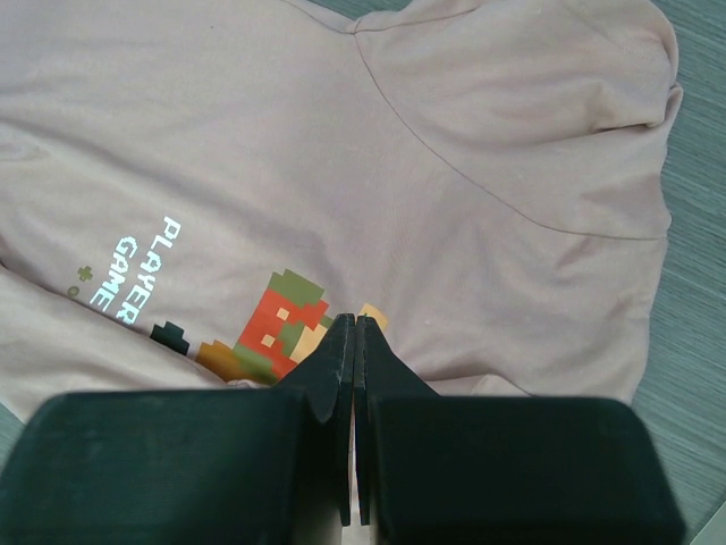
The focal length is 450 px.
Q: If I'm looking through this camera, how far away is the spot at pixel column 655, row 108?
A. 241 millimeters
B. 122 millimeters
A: A
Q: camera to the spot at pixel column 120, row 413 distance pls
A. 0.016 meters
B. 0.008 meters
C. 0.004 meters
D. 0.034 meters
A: D
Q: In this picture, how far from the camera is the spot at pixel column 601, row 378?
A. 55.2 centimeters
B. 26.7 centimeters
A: B
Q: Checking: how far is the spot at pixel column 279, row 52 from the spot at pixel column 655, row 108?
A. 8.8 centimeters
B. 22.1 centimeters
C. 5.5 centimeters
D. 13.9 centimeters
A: B
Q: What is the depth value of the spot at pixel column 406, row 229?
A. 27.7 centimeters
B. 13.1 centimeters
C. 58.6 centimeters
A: A
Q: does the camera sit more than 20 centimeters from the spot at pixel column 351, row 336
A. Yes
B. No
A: B
